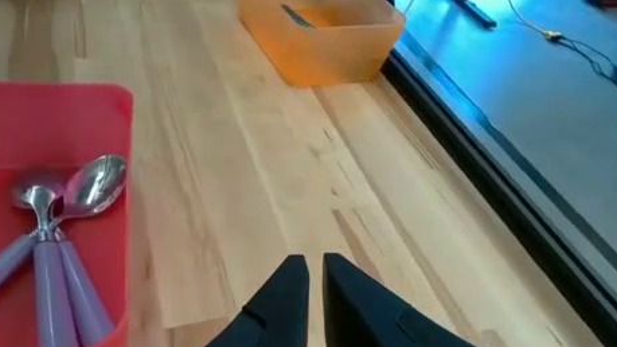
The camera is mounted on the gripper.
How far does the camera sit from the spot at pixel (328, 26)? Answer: around 22.1 in
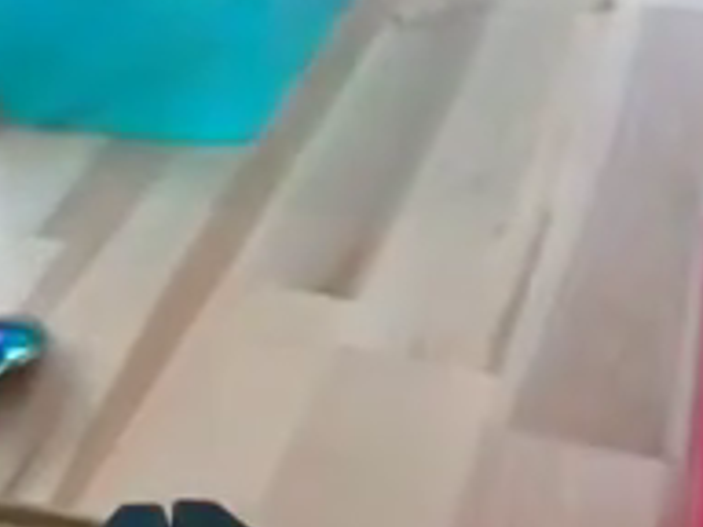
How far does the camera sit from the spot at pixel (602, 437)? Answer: around 12.9 in
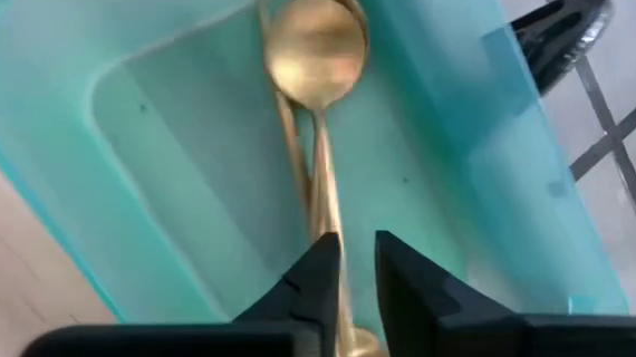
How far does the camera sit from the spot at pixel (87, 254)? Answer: around 5.1 in
